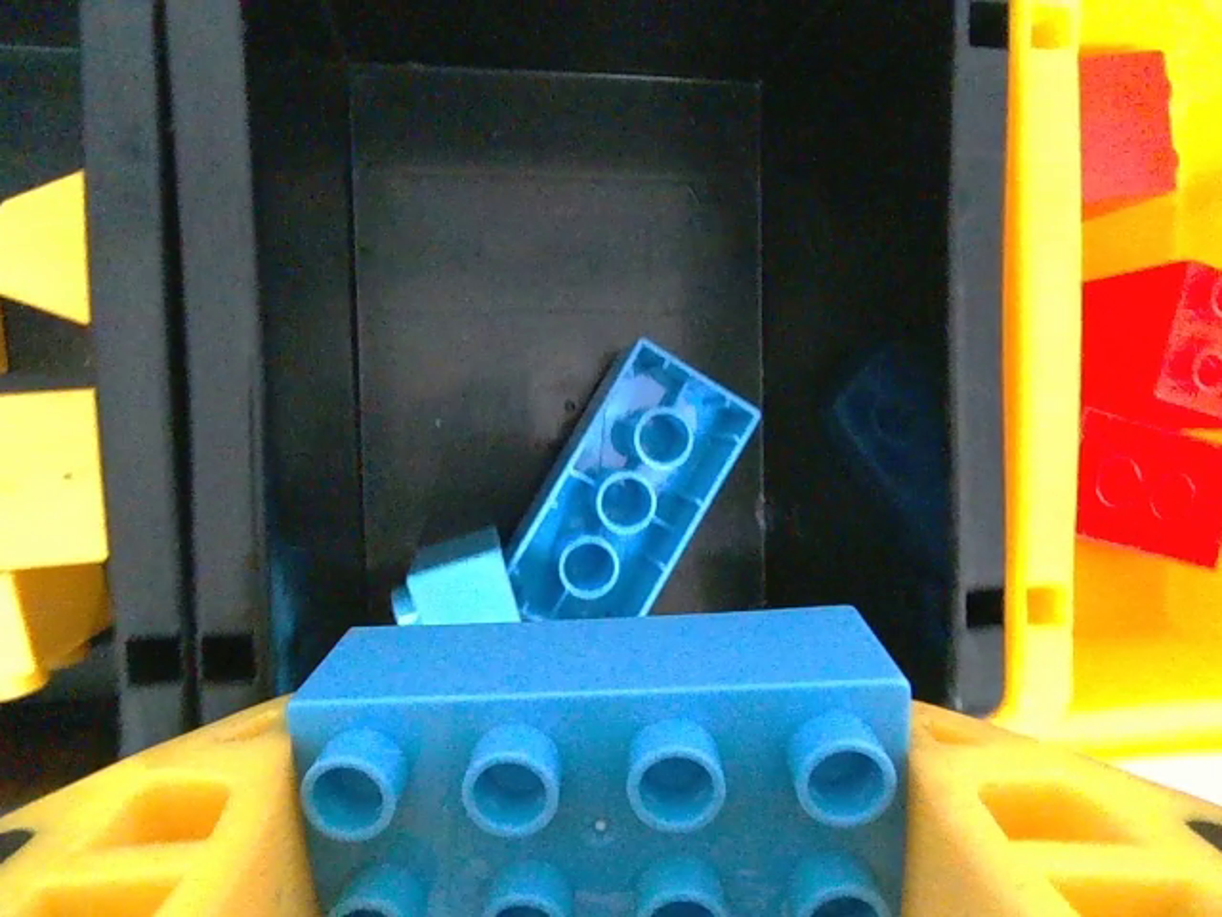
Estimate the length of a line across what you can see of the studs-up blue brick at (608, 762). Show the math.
Physical size ≈ 6.0 cm
Opposite edges: (294, 762), (905, 762)
Size in the image = 905 - 294 = 611 px
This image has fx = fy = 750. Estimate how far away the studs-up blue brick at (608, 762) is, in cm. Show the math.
Distance = focal length × physical size / size in the image = 750 × 6.0 / 611 = 7.4 cm
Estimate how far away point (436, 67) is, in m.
0.172
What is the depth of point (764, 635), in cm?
7.9
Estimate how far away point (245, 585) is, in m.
0.100
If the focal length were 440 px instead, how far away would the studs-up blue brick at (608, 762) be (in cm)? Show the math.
Distance = focal length × physical size / size in the image = 440 × 6.0 / 611 = 4.3 cm
